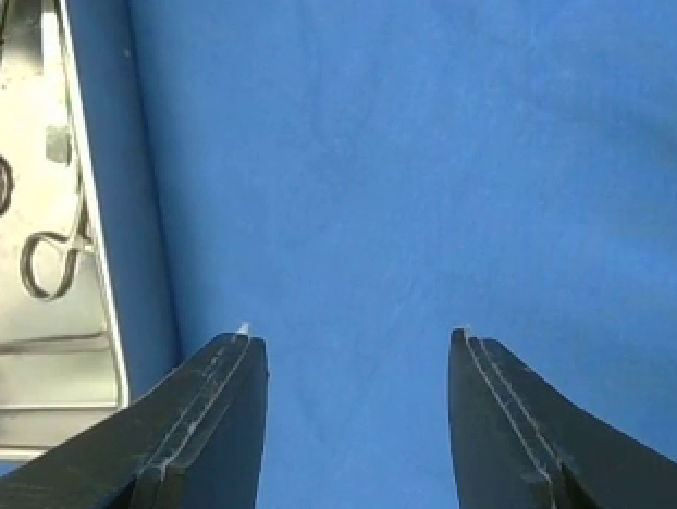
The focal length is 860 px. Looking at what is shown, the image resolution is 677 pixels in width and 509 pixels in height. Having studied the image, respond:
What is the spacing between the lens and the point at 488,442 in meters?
0.10

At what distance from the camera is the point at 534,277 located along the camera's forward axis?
27.4cm

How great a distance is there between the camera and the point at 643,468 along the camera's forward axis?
0.274 ft

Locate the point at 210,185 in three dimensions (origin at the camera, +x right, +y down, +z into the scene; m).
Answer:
(-0.047, -0.026, 0.317)

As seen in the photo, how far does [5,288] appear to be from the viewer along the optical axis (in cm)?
36.7

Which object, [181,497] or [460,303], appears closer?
[181,497]

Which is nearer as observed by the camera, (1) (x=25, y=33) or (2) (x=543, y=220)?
(2) (x=543, y=220)

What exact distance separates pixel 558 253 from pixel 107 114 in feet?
0.53

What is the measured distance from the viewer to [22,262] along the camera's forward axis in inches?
14.13

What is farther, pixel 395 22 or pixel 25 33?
pixel 25 33

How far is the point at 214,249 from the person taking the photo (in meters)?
0.32

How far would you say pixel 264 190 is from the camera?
30.9 cm

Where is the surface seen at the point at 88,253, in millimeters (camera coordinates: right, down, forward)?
(-100, -1, 346)

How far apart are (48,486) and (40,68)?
294 mm

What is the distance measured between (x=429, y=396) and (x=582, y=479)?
216 millimetres

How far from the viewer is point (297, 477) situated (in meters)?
0.32

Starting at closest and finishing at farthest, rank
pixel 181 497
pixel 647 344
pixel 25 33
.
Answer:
pixel 181 497 → pixel 647 344 → pixel 25 33

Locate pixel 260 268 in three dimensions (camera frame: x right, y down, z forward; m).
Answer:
(-0.028, 0.005, 0.314)

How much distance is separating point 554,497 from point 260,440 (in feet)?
0.25

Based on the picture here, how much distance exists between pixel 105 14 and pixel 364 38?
0.309ft

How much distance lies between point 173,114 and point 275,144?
4.4 cm

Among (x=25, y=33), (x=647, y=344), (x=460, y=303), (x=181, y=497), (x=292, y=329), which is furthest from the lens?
(x=25, y=33)

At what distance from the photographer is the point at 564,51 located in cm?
26.0
